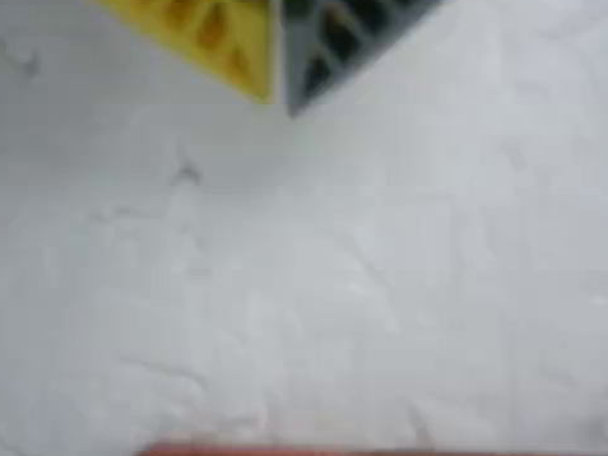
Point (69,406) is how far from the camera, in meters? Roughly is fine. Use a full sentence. From the viewpoint of this photo, point (69,406) is 0.15 m away.
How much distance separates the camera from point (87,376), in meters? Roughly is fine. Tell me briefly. The depth of point (87,376) is 0.15 m.
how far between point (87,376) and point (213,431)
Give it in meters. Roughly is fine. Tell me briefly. The distance of point (87,376) from point (213,431) is about 0.04 m.
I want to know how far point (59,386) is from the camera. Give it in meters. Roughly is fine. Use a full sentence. The distance from the camera to point (59,386) comes out to 0.15 m.
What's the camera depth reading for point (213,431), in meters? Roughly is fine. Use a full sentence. Seen from the camera, point (213,431) lies at a depth of 0.15 m.
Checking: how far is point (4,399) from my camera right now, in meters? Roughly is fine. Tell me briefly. Measured from the camera, point (4,399) is 0.15 m away.
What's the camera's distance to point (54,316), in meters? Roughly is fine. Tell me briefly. Point (54,316) appears at a camera distance of 0.15 m.
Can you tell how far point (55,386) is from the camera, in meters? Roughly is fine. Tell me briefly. Measured from the camera, point (55,386) is 0.15 m away.
